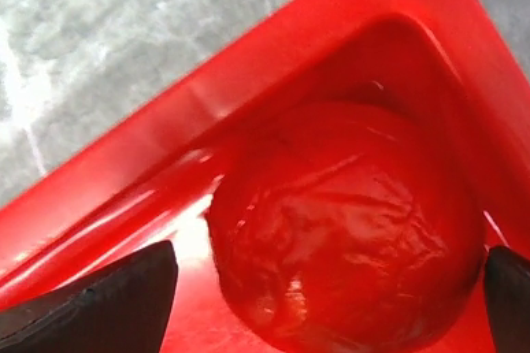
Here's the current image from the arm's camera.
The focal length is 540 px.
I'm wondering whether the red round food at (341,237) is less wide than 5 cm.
No
